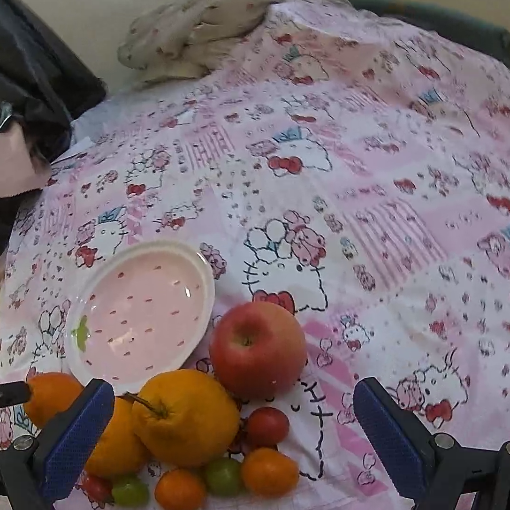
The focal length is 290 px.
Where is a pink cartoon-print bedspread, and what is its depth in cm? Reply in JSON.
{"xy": [367, 175], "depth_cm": 32.4}
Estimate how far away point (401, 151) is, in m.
0.331
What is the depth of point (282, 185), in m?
0.361
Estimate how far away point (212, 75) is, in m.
0.689
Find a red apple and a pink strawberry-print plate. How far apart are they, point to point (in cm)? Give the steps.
Red apple: at (257, 347), depth ≈ 21.0 cm
Pink strawberry-print plate: at (140, 315), depth ≈ 33.2 cm
Offset in the image plane ≈ 13.0 cm
Depth offset = 33.2 - 21.0 = 12.2 cm
Total distance = √(offset in the image plane² + depth offset²) = √(13.0² + 12.2²) = 17.8 cm
